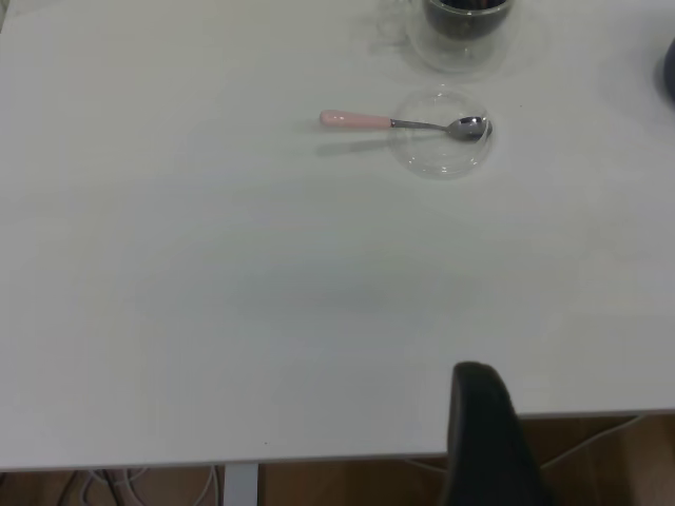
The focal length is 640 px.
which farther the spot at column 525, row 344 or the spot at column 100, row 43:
spot at column 100, row 43
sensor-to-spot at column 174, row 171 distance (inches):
21.6
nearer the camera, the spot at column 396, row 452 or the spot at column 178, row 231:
spot at column 396, row 452
